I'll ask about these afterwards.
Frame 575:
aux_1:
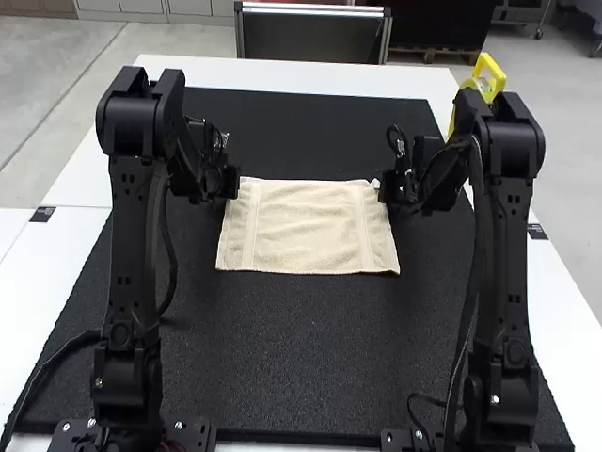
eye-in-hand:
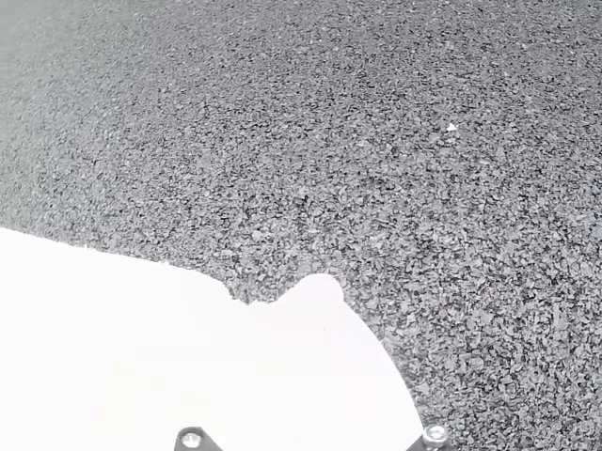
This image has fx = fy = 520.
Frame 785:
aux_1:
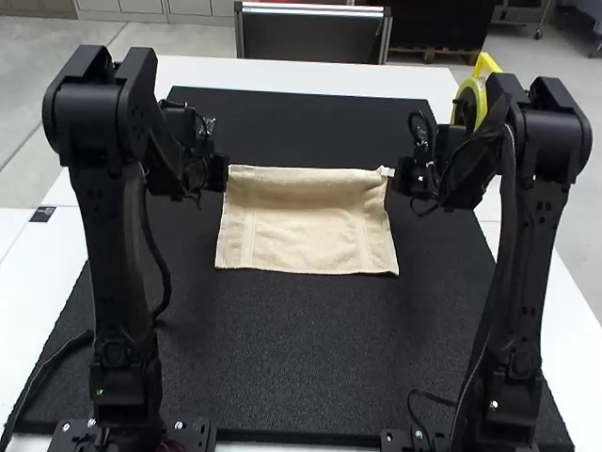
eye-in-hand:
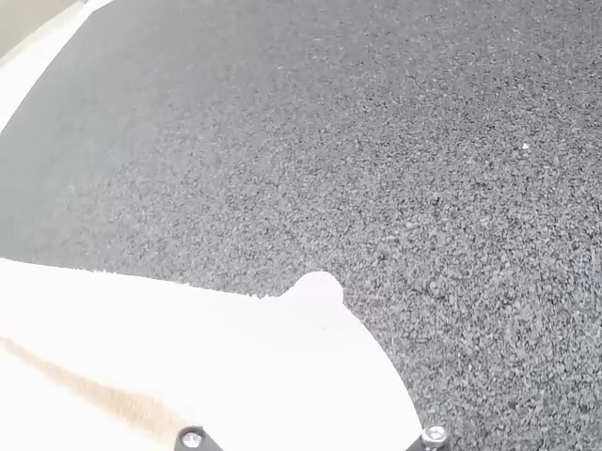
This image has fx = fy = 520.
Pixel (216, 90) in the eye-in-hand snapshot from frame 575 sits 17.3 centimetres from the camera.
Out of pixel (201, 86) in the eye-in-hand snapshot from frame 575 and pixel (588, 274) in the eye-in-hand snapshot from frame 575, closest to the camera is pixel (588, 274) in the eye-in-hand snapshot from frame 575.
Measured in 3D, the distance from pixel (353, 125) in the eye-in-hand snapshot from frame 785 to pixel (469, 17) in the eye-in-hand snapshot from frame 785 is 9.9 centimetres.
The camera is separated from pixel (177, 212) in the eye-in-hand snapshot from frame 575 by 14.8 centimetres.
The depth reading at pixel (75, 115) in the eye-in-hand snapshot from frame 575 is 19.5 centimetres.
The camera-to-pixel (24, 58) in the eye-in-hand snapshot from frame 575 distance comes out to 25.4 centimetres.
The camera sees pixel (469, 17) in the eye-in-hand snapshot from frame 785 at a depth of 26.0 centimetres.
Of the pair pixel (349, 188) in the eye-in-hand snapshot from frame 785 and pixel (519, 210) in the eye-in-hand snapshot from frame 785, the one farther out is pixel (349, 188) in the eye-in-hand snapshot from frame 785.
